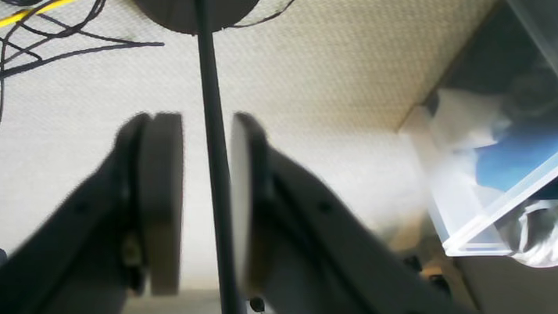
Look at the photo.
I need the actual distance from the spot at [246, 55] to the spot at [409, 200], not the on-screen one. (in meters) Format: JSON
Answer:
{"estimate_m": 0.781}
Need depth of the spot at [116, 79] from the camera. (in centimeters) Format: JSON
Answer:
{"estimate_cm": 76.4}
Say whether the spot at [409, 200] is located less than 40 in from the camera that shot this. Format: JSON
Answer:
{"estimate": false}
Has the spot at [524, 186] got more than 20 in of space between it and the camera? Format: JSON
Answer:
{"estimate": true}
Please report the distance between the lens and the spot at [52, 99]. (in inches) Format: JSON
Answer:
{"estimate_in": 30.5}
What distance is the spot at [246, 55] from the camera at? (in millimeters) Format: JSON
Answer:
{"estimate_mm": 781}
